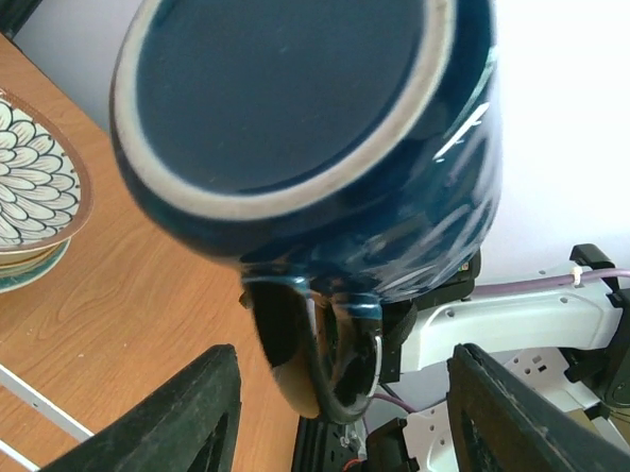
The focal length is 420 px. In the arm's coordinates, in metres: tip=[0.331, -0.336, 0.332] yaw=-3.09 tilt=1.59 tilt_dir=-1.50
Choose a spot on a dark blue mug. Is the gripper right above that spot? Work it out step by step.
Dark blue mug: pixel (305, 125)
Spot straight below the gripper: (329, 378)
Gap right in the image ≈ -0.046 m
Gap up in the image ≈ -0.003 m
Image right, in the arm's axes = (cos(yaw), sin(yaw)) = (cos(-3.09), sin(-3.09)) = (-0.999, -0.052)
Image up, in the arm's axes = (-sin(yaw), cos(yaw)) = (0.052, -0.999)
Move = gap right * image right + gap up * image up = -0.046 * (-0.999, -0.052) + (-0.003) * (0.052, -0.999) = (0.046, 0.005) m
New position = tip + move = (0.331, -0.336) + (0.046, 0.005) = (0.377, -0.331) m
Length of the move = sqrt(0.046^2 + 0.005^2) = 0.046 m
Lined up (within 0.02 m)? 0.046 >= 0.02, so no
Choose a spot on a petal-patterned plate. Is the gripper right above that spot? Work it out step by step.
Petal-patterned plate: pixel (46, 195)
Spot straight below the gripper: (329, 378)
Gap right in the image ≈ -0.144 m
Gap up in the image ≈ 0.301 m
Image right, in the arm's axes = (cos(yaw), sin(yaw)) = (cos(-3.09), sin(-3.09)) = (-0.999, -0.052)
Image up, in the arm's axes = (-sin(yaw), cos(yaw)) = (0.052, -0.999)
Move = gap right * image right + gap up * image up = -0.144 * (-0.999, -0.052) + 0.301 * (0.052, -0.999) = (0.160, -0.293) m
New position = tip + move = (0.331, -0.336) + (0.160, -0.293) = (0.491, -0.629) m
Length of the move = sqrt(0.160^2 + (-0.293)^2) = 0.334 m
Lined up (within 0.02 m)? 0.334 >= 0.02, so no
